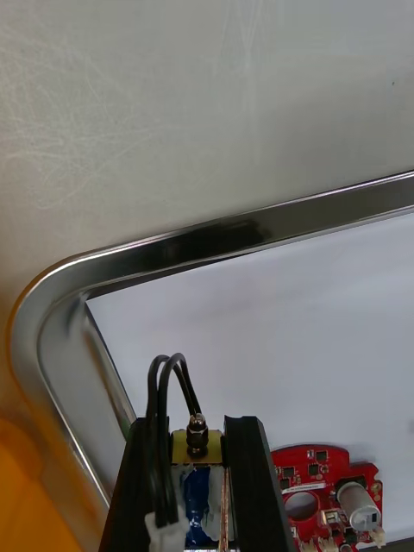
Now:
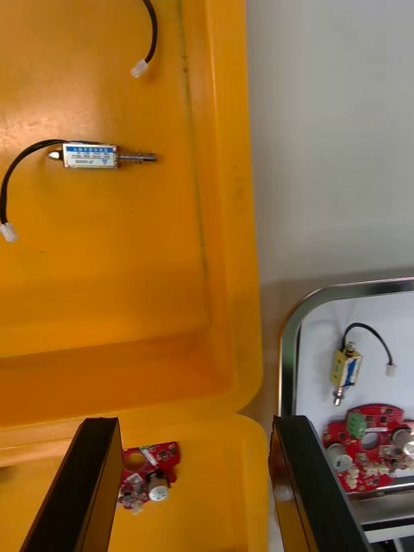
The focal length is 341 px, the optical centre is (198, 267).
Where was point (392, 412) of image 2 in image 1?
[326, 457]
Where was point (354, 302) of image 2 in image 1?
[193, 281]
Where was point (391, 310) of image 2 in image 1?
[270, 287]
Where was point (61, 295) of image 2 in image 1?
out of view
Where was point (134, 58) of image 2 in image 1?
out of view
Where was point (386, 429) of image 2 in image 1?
[323, 484]
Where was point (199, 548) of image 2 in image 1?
out of view
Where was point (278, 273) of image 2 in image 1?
[27, 250]
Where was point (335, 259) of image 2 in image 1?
[126, 206]
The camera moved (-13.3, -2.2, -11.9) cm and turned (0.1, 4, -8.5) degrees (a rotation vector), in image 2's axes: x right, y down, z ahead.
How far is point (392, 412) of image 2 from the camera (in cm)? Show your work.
In image 1: (326, 457)
Lens distortion: small
Corrected for the turn = (326, 457) rotated by (-0.1, -4, 8.5) degrees = (271, 469)
Shift in x = 271 - 392 = -121 px
Pixels from centre = 271 - 198 = 73 px
Depth = (focal length * move right - pixels from centre * move ahead) / shift = (341 * (-13.3) - 73 * (-11.9)) / (-121) = (-4535.3 - (-868.7)) / (-121) = -3666.6 / (-121) = 30.3 cm
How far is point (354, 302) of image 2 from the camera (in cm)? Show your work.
In image 1: (193, 281)
Lens distortion: small
Corrected for the turn = (193, 281) rotated by (-0.1, -4, 8.5) degrees = (167, 279)
Shift in x = 167 - 354 = -187 px
Pixels from centre = 167 - 198 = -31 px
Depth = (focal length * move right - pixels from centre * move ahead) / shift = (341 * (-13.3) - (-31) * (-11.9)) / (-187) = (-4535.3 - 368.9) / (-187) = -4904.2 / (-187) = 26.2 cm
